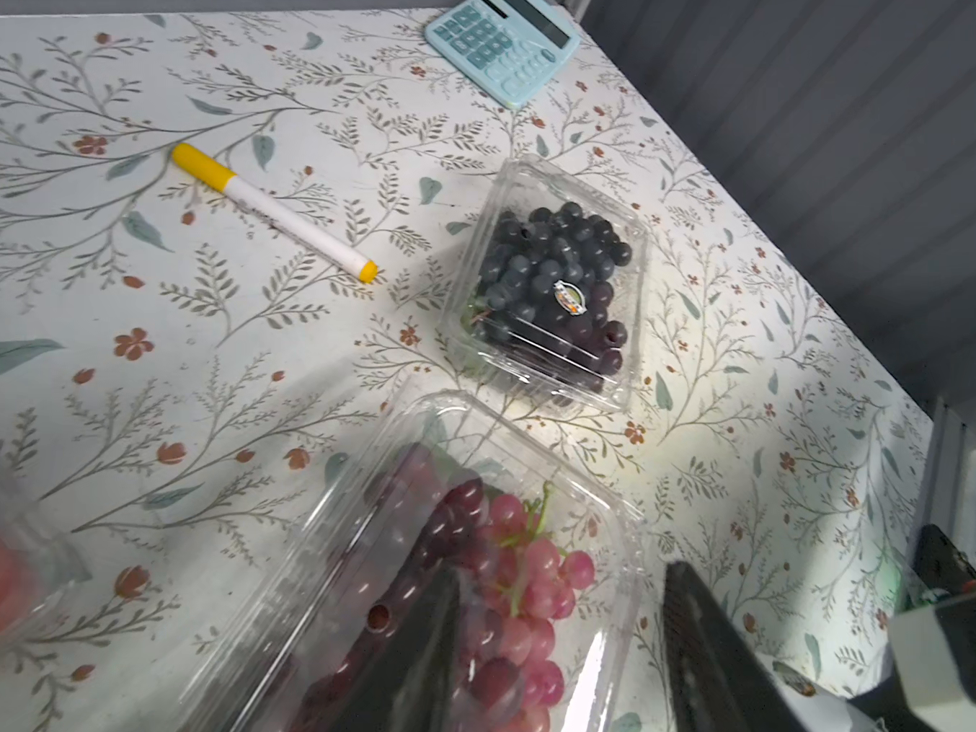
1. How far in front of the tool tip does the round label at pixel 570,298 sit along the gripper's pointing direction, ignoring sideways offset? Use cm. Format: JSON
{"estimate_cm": 22.3}
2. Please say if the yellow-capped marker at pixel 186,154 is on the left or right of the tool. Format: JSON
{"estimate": "left"}
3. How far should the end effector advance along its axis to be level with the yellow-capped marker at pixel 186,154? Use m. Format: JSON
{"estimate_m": 0.253}
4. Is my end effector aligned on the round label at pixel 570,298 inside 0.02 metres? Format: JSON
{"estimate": false}
